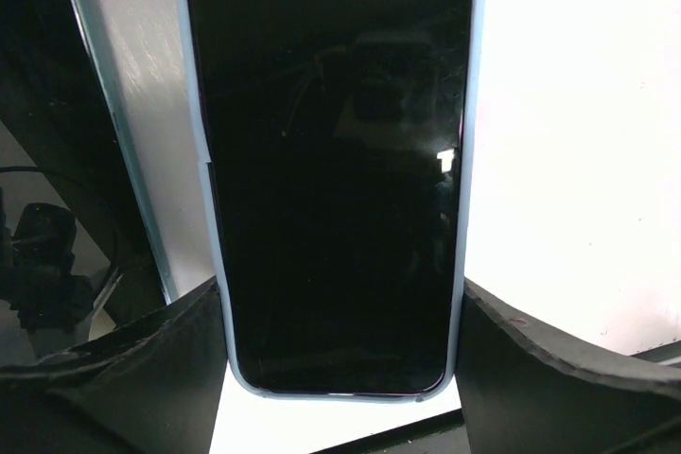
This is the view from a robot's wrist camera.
<question>From the wrist camera view, how far is the phone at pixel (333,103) from the fingertips? In centimetres, please. Digits only.</question>
<answer>6.6</answer>
